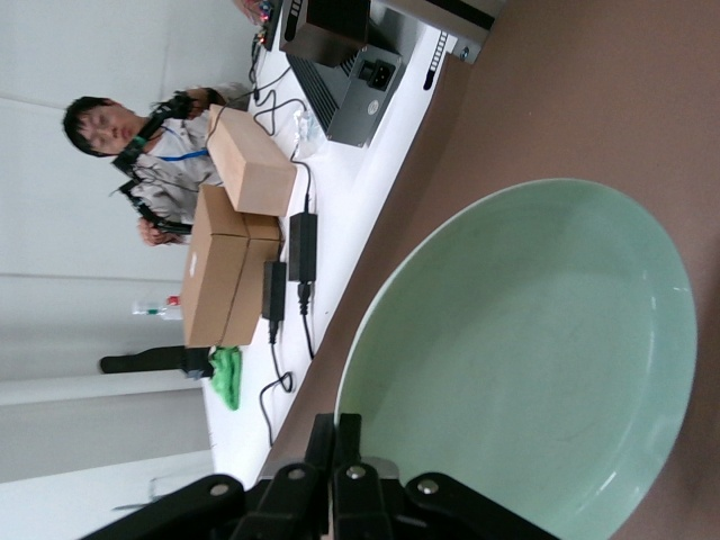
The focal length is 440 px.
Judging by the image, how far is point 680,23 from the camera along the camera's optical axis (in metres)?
0.245

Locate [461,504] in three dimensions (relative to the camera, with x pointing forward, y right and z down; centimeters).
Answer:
(10.2, 2.3, 5.4)

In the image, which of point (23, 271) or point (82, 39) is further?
point (23, 271)

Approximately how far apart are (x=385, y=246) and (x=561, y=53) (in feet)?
0.847

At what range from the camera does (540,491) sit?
0.201 meters

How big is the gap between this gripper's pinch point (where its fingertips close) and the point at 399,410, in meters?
0.027

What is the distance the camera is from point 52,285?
2.123 metres

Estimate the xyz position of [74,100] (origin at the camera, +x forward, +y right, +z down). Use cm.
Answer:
(161.3, -107.8, -65.1)

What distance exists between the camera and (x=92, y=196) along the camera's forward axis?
6.397 feet

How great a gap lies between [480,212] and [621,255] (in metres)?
0.072

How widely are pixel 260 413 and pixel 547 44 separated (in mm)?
799

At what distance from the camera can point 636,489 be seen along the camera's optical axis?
193mm

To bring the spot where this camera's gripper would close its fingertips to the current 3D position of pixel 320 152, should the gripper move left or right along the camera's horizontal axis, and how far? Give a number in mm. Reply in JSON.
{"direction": "left", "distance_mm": 59}

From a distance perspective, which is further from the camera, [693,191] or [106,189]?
[106,189]

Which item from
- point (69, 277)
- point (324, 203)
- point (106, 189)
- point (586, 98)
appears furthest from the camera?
point (69, 277)

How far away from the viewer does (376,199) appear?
534mm

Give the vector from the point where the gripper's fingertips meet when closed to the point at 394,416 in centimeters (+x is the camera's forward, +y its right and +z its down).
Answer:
(0.7, 2.2, -0.7)

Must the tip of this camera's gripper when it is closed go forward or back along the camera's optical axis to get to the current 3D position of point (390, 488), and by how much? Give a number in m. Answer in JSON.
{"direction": "back", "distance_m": 0.047}

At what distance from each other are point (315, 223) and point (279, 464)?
40.9cm

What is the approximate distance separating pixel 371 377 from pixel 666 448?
0.143m

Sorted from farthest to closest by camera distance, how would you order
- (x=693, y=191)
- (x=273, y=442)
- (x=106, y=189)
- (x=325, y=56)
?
(x=106, y=189) → (x=273, y=442) → (x=325, y=56) → (x=693, y=191)

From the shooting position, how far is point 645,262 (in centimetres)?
18.2

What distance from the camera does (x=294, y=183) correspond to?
2.589ft

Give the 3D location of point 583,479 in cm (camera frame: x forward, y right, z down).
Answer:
(20.2, 10.3, 9.6)

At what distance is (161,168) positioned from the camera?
1618mm

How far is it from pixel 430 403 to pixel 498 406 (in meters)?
0.036

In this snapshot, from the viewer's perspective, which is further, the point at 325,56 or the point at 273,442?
the point at 273,442
